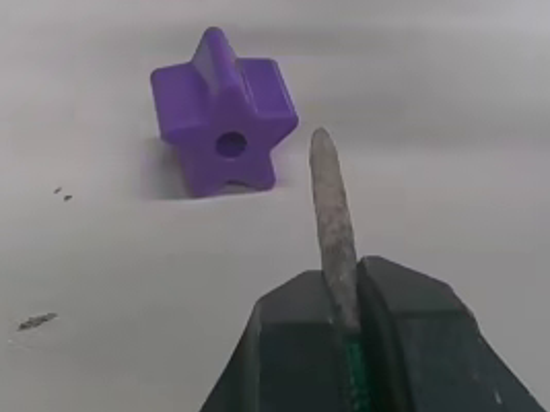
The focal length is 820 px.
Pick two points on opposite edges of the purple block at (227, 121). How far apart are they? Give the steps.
True size ≈ 3.8 cm
Endpoints: (198, 45), (252, 186)
Apparent size = √((252 - 198)² + (186 - 45)²) = 151 px
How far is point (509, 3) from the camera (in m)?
0.288
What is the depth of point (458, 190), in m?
0.204
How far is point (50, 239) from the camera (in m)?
0.188
